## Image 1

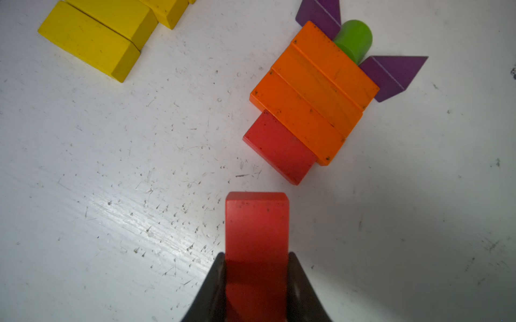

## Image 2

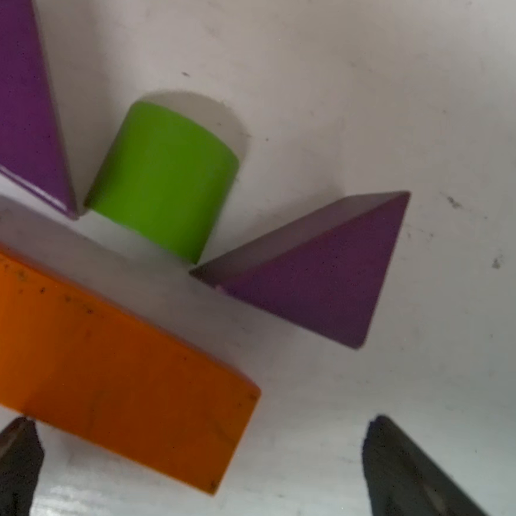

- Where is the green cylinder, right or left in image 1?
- right
